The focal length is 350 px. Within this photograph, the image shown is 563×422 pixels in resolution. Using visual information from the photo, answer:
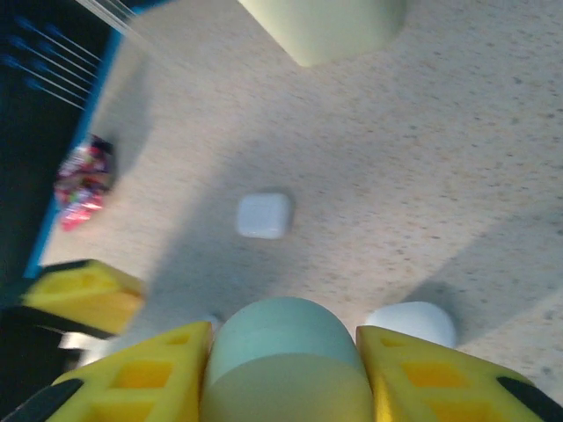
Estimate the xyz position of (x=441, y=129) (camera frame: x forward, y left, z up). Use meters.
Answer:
(0.274, -0.127, 0.068)

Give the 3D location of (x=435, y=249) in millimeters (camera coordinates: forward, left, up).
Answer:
(253, -113, -26)

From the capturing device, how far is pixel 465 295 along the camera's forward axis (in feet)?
0.770

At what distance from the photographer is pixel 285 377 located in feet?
0.221

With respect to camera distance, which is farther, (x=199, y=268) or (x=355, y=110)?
(x=199, y=268)

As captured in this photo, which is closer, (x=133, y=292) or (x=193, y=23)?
(x=133, y=292)

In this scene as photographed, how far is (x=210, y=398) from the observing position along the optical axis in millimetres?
67

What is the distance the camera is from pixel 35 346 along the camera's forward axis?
19.6 centimetres

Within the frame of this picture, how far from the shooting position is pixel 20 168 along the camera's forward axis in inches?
24.65

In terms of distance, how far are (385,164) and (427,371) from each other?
0.792 feet

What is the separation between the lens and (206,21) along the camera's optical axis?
20.30 inches

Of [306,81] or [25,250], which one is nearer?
[306,81]

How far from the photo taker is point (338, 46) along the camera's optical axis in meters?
0.332

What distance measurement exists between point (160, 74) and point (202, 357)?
569 millimetres

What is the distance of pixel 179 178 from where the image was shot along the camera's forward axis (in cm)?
44.6

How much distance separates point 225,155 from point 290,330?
1.169ft

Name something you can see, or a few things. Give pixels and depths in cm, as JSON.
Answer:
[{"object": "small white square case", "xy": [263, 215], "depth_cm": 32.8}, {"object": "pale greenish-white rounded charging case", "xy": [286, 352], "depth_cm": 6.7}]

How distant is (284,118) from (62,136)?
1.750 ft
